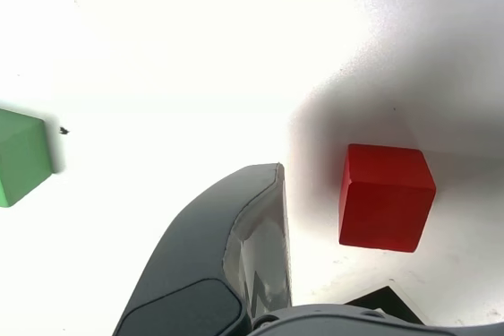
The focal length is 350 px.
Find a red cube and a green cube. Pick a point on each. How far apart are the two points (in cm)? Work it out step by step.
Red cube: pixel (388, 197), depth ≈ 16.4 cm
Green cube: pixel (18, 155), depth ≈ 19.9 cm
Offset across the image ≈ 20.3 cm
Depth offset = 19.9 − 16.4 = 3.5 cm
Total distance = √(offset across the image² + depth offset²) = √(20.3² + 3.5²) = 20.6 cm
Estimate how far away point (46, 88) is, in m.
0.198
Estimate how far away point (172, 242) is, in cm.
8.9
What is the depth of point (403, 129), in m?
0.184
